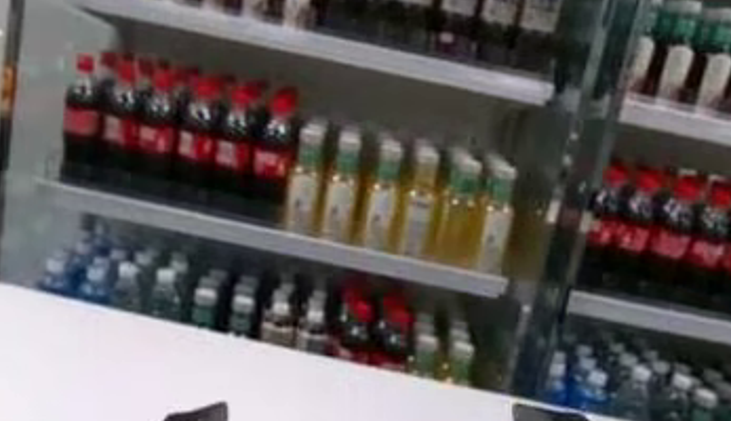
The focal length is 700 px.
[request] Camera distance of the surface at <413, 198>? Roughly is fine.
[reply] 1.3 m
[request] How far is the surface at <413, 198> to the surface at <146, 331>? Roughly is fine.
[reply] 0.8 m
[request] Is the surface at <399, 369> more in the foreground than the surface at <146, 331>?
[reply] no
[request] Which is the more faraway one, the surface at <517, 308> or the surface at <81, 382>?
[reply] the surface at <517, 308>
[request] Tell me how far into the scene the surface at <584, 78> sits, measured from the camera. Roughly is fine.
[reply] 1.2 m
